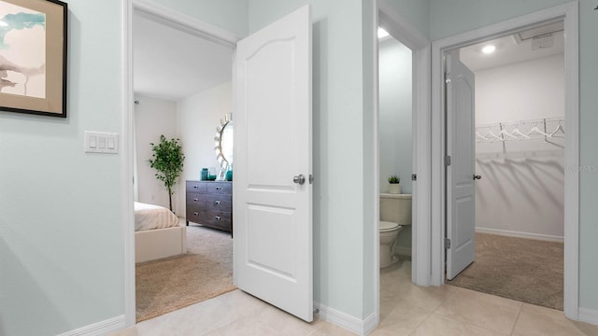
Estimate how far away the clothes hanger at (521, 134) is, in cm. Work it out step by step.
Opposite edges: (514, 129), (528, 138)
Physical size ~ 24.2 cm
Size in pixels = sqrt((528 - 514)**2 + (138 - 129)**2) = 17 px
Focal length ~ 300 px
Distance = focal length * physical size / size in pixels = 300 * 24.2 / 17 = 427.1 cm
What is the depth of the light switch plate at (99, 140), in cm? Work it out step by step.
Opposite edges: (84, 141), (118, 142)
Physical size ~ 19.2 cm
Size in pixels = sqrt((118 - 84)**2 + (142 - 141)**2) = 34 px
Distance = focal length * physical size / size in pixels = 300 * 19.2 / 34 = 169.4 cm
